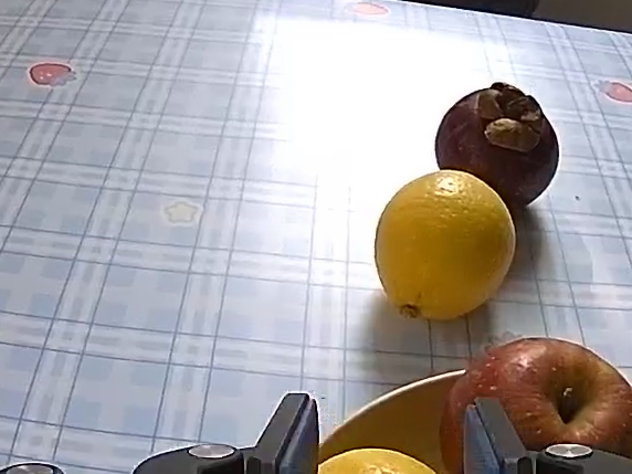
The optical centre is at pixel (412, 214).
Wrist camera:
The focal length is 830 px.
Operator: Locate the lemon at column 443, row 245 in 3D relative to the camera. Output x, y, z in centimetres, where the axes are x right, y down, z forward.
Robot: [2.1, 1.0, 31.5]
